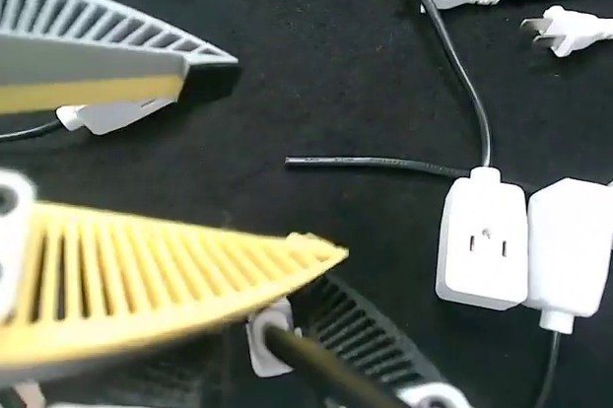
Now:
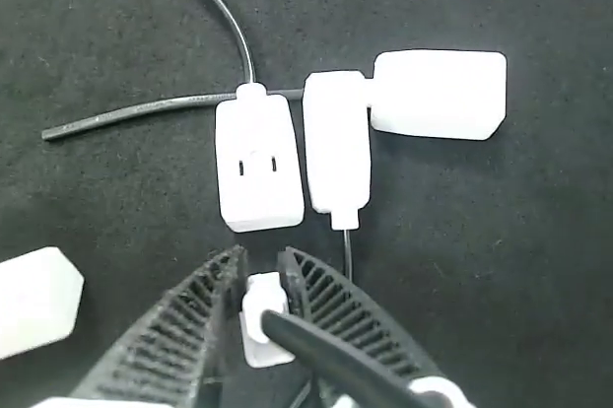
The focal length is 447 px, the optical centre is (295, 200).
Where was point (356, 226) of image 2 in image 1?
[569, 331]
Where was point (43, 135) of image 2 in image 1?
[286, 160]
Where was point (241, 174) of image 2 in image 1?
[471, 249]
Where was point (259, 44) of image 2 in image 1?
[494, 133]
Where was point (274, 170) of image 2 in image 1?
[503, 255]
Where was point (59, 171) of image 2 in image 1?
[290, 195]
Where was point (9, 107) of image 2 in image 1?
[261, 129]
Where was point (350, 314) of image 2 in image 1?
on the gripper
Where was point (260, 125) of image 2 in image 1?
[497, 209]
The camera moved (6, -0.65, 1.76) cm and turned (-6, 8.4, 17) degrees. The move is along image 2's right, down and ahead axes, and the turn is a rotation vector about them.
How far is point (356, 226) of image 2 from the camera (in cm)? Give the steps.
Same point in image 1: (569, 331)
Lens distortion: small
Without the rotation = (569, 331) rotated by (6, -8.4, -17) degrees = (500, 206)
Disparity in x = 500 - 356 = 144 px
Pixels from centre = 500 - 295 = 205 px
Depth = (focal length · move right - pixels from centre · move ahead) / disparity = (447 · 6 - 205 · 1.76) / 144 = (2682 - 360.8) / 144 = 2321.2 / 144 = 16.1 cm
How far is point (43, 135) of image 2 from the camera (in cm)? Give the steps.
Same point in image 1: (286, 160)
Lens distortion: small
Without the rotation = (286, 160) rotated by (6, -8.4, -17) degrees = (201, 126)
Disparity in x = 201 - 43 = 158 px
Pixels from centre = 201 - 295 = -94 px
Depth = (focal length · move right - pixels from centre · move ahead) / disparity = (447 · 6 - (-94) · 1.76) / 158 = (2682 - (-165.44)) / 158 = 2847.44 / 158 = 18.0 cm
